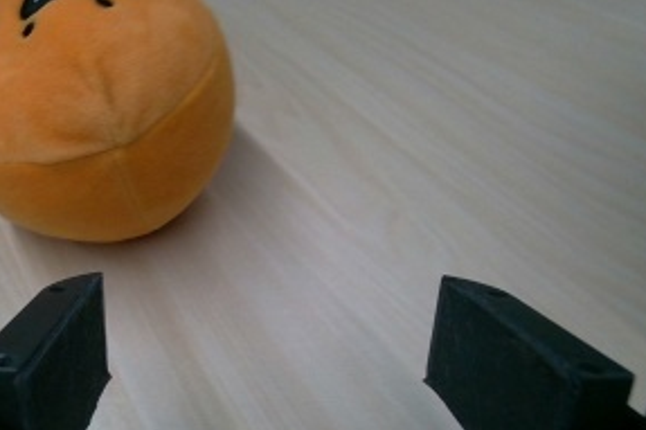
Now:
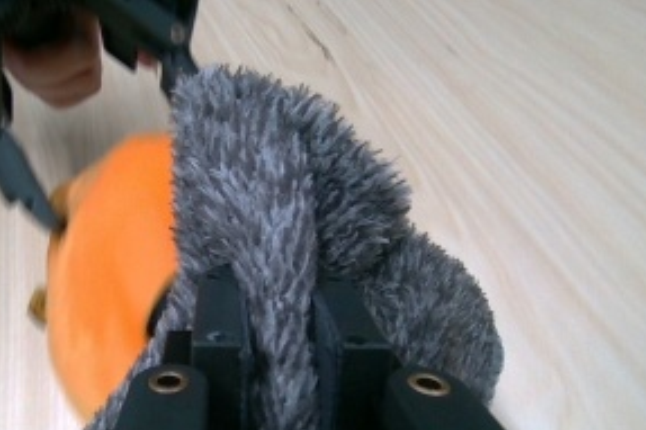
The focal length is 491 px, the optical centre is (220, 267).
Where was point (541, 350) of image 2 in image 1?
[367, 179]
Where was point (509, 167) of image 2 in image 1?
[331, 65]
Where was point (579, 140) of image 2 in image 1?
[382, 43]
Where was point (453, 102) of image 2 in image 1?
[282, 27]
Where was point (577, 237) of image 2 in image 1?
[386, 104]
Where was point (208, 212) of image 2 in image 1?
out of view
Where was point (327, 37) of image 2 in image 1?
out of view
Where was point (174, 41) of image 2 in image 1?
out of view
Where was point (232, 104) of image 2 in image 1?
out of view
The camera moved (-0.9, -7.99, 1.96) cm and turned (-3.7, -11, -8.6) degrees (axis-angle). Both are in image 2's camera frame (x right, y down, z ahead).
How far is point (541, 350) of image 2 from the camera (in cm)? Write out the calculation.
In image 1: (367, 179)
Lens distortion: small
Corrected for the turn = (367, 179) rotated by (3.7, 11, 8.6) degrees = (496, 170)
Parallax in y = 170 - 350 = -180 px
Pixels from centre = 170 - 267 = -97 px
Depth = (focal length * move down - pixels from centre * move ahead) / parallax = (491 * (-7.99) - (-97) * 1.96) / (-180) = (-3923.09 - (-190.12)) / (-180) = -3732.97 / (-180) = 20.7 cm
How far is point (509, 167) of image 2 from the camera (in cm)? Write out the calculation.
In image 1: (331, 65)
Lens distortion: small
Corrected for the turn = (331, 65) rotated by (3.7, 11, 8.6) degrees = (476, 39)
Parallax in y = 39 - 167 = -128 px
Pixels from centre = 39 - 267 = -228 px
Depth = (focal length * move down - pixels from centre * move ahead) / parallax = (491 * (-7.99) - (-228) * 1.96) / (-128) = (-3923.09 - (-446.88)) / (-128) = -3476.21 / (-128) = 27.2 cm
